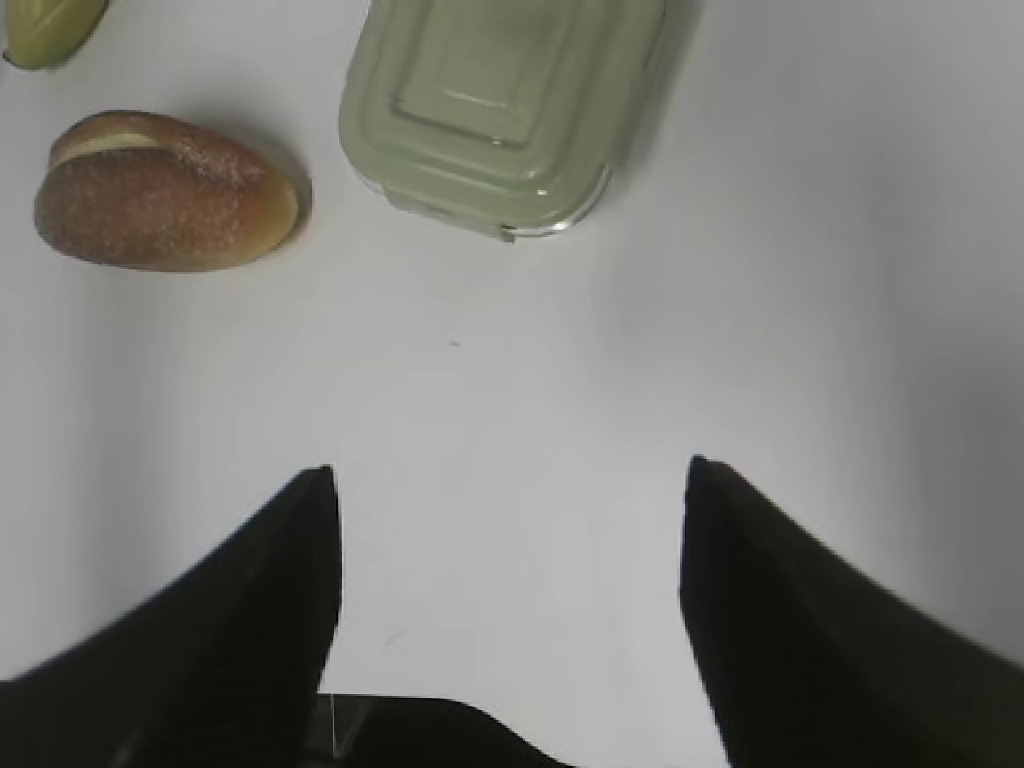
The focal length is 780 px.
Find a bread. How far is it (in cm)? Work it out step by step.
Position in the image: (162, 192)
Endpoints: (157, 271), (179, 121)
Apparent span = √((179 − 157)² + (271 − 121)²) = 152 px
Physical span ≈ 6.0 cm
Depth = focal length × physical span / apparent span = 780 × 6.0 / 152 = 30.8 cm
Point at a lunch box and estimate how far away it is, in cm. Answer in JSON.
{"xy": [498, 104], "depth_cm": 25.8}
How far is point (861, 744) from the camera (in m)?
0.065
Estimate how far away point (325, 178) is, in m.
0.344
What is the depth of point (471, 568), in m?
0.317
